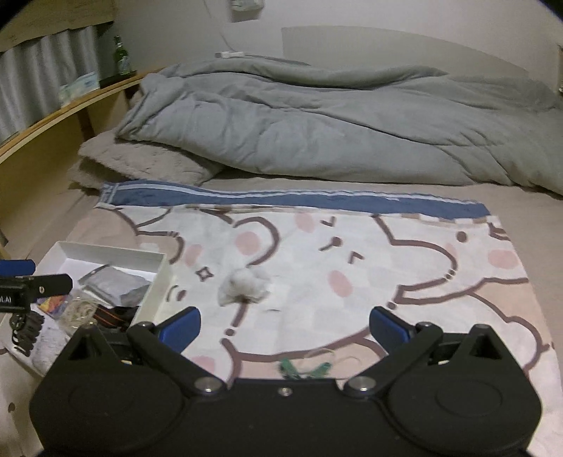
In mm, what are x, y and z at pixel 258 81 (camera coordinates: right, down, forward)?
(-91, -515, 711)

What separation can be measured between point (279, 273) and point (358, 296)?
125 millimetres

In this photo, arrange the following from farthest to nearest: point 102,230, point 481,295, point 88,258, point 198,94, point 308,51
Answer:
point 308,51
point 198,94
point 102,230
point 88,258
point 481,295

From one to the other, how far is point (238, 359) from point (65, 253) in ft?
1.594

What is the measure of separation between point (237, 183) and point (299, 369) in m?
0.518

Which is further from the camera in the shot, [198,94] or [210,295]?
[198,94]

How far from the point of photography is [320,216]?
46.2cm

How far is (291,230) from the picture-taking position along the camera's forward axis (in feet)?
1.480

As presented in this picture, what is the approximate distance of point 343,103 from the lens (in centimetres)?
63.7

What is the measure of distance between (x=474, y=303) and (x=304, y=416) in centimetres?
39.4

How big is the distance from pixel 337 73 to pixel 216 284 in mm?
772

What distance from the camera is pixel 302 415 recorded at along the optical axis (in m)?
0.047

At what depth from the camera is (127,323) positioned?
1.025 ft

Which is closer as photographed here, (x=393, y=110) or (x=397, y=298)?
(x=397, y=298)

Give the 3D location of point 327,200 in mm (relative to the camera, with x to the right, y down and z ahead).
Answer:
(79, -86, 508)

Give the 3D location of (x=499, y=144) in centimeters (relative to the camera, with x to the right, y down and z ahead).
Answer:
(57.9, -27.3, 50.3)

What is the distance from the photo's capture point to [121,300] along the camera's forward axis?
34.6 centimetres

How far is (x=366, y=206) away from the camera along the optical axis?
48.7cm

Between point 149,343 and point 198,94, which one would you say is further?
point 198,94

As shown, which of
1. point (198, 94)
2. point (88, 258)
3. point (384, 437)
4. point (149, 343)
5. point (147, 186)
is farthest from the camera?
point (198, 94)

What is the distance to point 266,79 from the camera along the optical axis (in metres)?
0.747

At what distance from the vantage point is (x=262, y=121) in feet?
2.085

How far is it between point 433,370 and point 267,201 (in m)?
0.505
